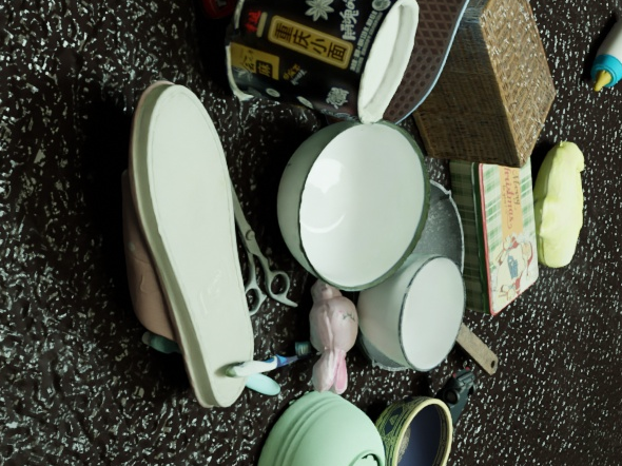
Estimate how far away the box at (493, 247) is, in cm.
115.6
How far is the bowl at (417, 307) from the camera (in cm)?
94.7
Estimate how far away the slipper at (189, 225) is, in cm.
73.5
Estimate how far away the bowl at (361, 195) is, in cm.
87.0
